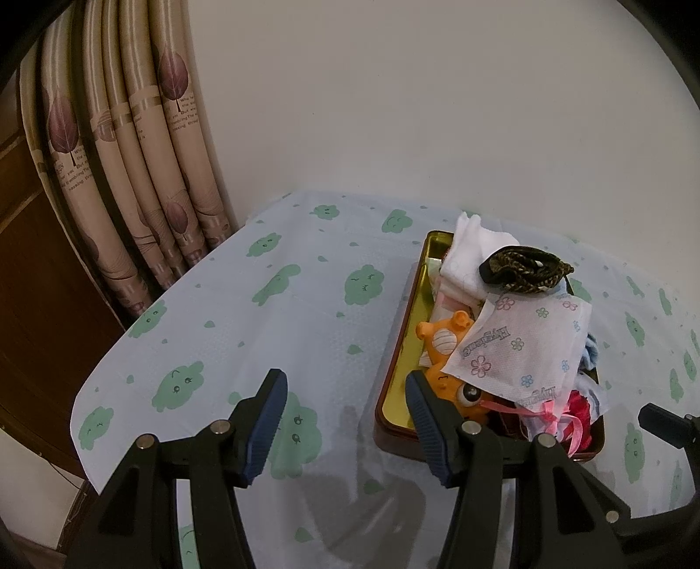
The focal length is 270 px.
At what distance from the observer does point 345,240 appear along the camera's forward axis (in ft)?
1.160

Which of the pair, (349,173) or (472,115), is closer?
(472,115)

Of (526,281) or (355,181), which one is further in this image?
(355,181)

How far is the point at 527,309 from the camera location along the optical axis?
0.141m

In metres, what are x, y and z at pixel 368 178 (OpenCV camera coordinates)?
(0.040, -0.219, 0.443)

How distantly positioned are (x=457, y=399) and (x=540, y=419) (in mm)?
55

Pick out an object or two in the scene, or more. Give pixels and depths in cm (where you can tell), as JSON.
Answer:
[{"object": "white flowered packet", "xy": [520, 345], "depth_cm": 13.2}, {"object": "curtain", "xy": [132, 145]}]

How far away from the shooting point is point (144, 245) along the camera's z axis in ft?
1.517

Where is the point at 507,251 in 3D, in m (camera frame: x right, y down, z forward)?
(0.116, -0.036, 0.167)

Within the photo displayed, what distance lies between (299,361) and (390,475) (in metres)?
0.118

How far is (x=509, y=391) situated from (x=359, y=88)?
447mm

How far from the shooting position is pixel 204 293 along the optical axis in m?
0.292

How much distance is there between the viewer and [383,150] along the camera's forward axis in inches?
15.67

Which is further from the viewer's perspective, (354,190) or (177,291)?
(354,190)

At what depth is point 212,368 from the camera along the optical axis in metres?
0.214

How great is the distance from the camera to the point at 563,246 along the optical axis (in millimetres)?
329

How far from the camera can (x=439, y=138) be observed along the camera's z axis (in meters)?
0.345

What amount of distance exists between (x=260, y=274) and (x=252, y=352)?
0.387ft
